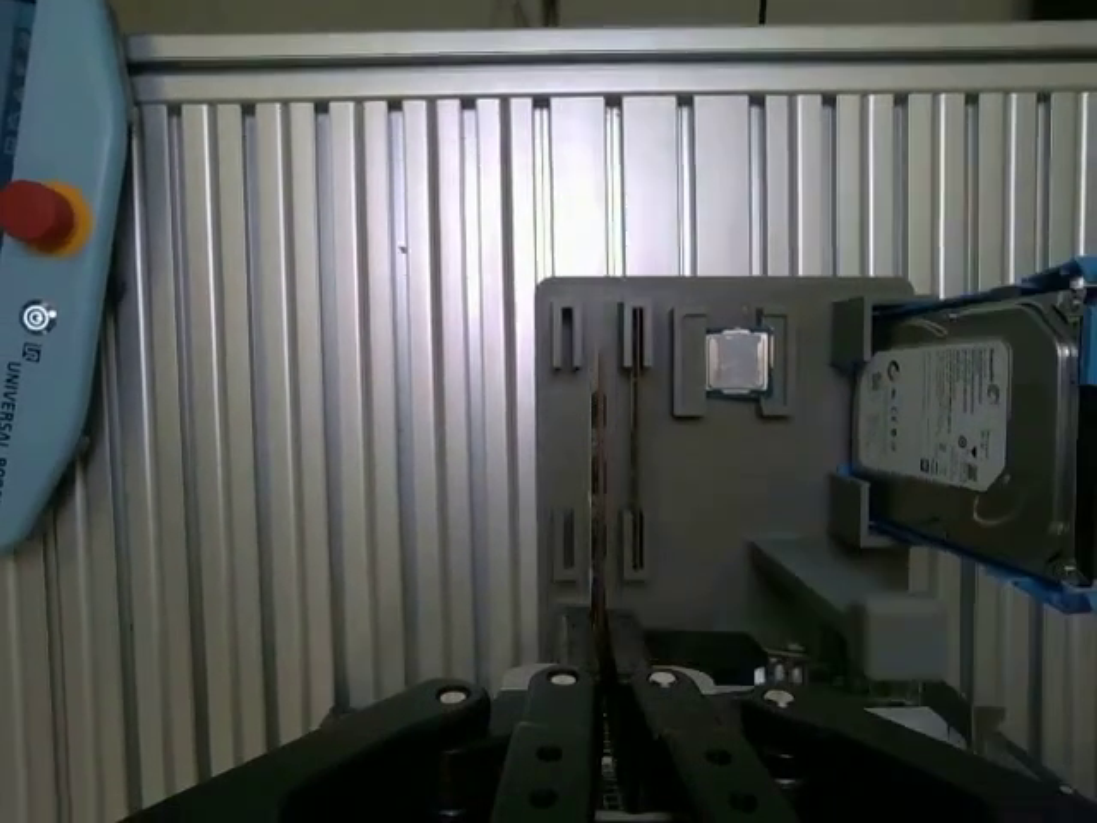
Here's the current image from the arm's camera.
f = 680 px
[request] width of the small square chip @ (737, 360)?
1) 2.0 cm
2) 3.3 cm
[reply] 2) 3.3 cm
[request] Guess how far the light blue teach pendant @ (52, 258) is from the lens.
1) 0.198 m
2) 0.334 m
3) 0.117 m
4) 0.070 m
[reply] 2) 0.334 m
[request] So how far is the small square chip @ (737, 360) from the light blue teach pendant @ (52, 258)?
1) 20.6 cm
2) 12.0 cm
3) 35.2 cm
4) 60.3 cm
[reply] 3) 35.2 cm
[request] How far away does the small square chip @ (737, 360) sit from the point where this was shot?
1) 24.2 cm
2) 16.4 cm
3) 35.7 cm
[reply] 3) 35.7 cm
